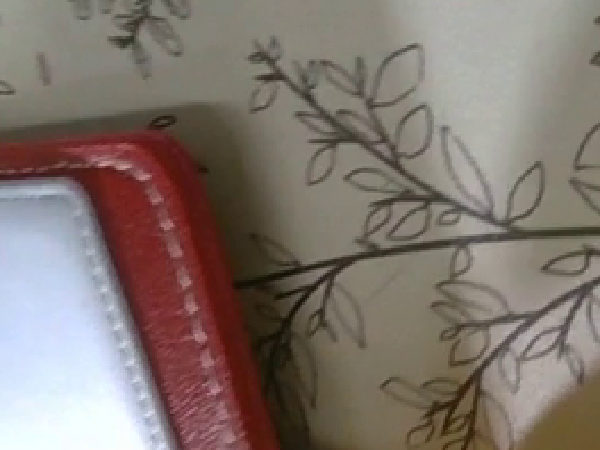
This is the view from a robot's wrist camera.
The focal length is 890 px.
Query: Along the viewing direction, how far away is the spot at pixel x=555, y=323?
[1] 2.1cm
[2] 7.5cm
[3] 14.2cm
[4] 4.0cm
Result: [2] 7.5cm
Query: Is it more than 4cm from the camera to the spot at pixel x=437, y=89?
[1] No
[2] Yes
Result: [2] Yes
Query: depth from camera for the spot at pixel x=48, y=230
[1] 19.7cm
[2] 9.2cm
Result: [2] 9.2cm
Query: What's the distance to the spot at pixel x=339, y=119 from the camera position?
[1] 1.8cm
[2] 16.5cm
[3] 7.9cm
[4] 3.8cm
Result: [3] 7.9cm
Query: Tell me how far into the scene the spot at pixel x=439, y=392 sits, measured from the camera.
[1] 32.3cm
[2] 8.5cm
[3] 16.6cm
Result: [2] 8.5cm
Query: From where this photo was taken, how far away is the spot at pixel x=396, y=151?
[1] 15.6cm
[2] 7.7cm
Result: [2] 7.7cm
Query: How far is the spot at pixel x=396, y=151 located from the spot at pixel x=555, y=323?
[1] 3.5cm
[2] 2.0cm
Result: [2] 2.0cm
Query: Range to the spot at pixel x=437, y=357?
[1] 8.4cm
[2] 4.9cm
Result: [1] 8.4cm
